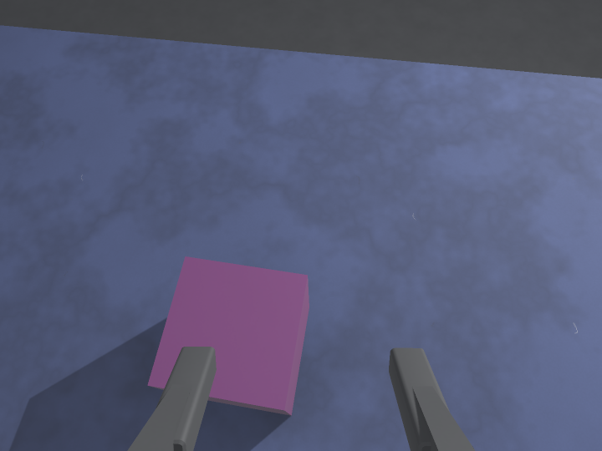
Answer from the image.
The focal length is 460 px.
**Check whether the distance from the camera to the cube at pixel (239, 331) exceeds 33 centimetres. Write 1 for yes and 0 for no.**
0

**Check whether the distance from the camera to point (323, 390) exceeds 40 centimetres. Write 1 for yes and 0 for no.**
0

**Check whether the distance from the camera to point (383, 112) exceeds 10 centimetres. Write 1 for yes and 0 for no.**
1

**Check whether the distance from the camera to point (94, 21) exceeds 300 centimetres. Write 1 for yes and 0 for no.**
0

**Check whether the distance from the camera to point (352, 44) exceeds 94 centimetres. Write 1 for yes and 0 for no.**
1

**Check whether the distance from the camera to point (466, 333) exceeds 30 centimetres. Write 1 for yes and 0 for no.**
0

